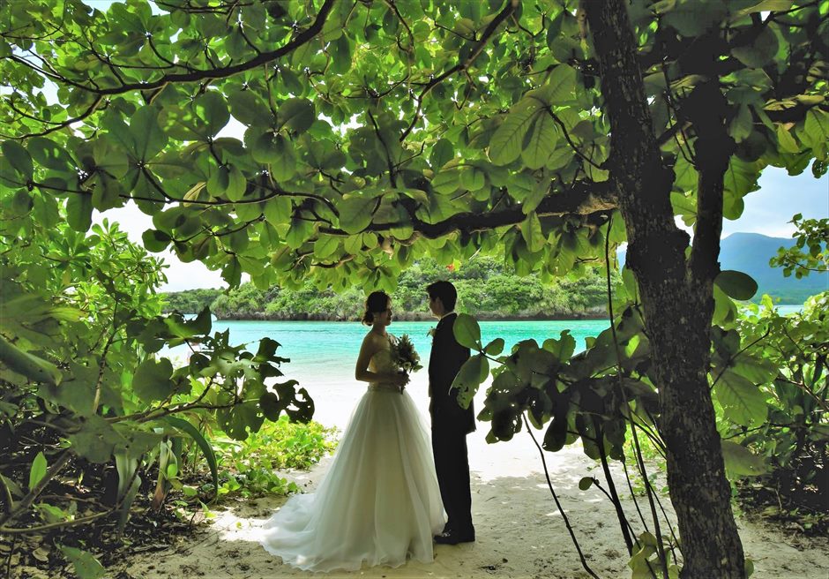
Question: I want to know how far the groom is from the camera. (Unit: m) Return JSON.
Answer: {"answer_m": 3.69}

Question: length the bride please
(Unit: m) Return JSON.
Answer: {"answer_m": 1.77}

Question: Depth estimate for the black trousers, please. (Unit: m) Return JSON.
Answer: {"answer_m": 3.68}

